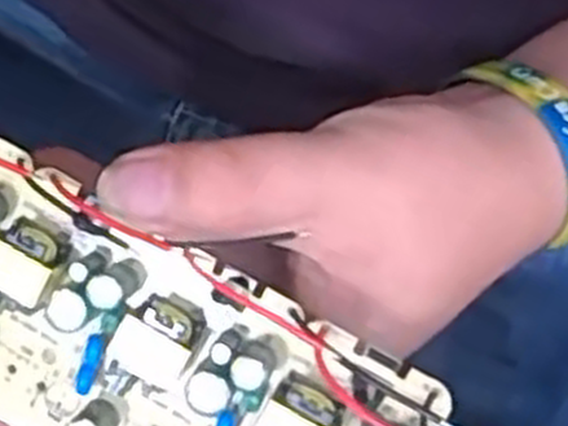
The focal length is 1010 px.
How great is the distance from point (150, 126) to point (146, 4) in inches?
3.61

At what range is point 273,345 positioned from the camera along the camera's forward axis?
22.3 centimetres

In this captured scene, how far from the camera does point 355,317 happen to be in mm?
238

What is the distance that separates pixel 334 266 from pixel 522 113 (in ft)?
0.221

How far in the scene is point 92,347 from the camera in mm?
221

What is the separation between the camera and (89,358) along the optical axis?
0.728 feet

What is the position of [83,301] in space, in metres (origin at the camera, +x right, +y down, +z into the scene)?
(-0.044, 0.019, 0.216)

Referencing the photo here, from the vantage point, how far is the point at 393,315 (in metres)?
0.240

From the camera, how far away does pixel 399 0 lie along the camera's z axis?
0.334 metres

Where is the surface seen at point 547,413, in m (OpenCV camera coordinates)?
(0.126, 0.097, 0.517)

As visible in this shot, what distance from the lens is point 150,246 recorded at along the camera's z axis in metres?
0.223

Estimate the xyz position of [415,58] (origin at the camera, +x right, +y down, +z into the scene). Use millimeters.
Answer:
(43, -51, 347)

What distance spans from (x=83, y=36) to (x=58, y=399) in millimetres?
252

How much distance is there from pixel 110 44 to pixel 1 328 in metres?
0.233

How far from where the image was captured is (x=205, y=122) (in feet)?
1.513

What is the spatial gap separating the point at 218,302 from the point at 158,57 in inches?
8.69

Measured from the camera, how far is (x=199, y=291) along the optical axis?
8.78 inches

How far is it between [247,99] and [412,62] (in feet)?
0.275
